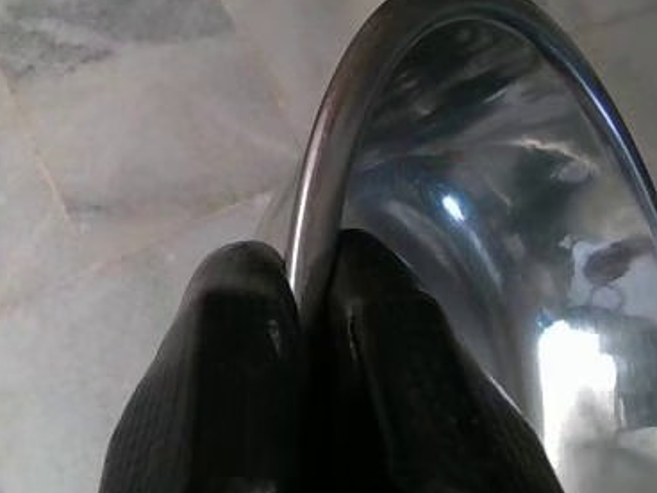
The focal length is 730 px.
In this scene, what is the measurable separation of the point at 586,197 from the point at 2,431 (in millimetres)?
615

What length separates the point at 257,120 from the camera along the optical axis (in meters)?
0.777

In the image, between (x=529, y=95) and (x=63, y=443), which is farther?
(x=63, y=443)

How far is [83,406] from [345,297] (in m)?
0.658

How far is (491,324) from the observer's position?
0.211 meters

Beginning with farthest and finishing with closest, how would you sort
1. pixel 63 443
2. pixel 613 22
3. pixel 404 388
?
pixel 613 22
pixel 63 443
pixel 404 388

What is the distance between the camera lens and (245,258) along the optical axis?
0.273 ft

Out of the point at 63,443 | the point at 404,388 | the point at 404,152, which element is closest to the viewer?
the point at 404,388

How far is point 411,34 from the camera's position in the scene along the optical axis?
115 mm

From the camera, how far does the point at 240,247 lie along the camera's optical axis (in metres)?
0.087

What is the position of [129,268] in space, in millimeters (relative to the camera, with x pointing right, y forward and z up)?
(-199, 710, -23)

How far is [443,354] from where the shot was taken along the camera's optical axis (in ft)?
0.230

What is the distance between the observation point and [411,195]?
0.184 metres

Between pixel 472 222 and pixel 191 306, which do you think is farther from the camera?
pixel 472 222

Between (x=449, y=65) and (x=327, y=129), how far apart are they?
0.071 metres

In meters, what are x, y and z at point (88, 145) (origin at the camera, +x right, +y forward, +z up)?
(-0.250, 0.731, 0.104)

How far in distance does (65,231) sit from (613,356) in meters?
0.597

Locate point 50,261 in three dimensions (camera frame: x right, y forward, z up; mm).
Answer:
(-276, 696, -16)

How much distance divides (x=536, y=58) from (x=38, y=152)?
0.650 metres

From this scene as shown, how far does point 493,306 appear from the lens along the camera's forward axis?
211 mm

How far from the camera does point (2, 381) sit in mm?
664

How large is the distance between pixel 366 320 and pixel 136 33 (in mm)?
771
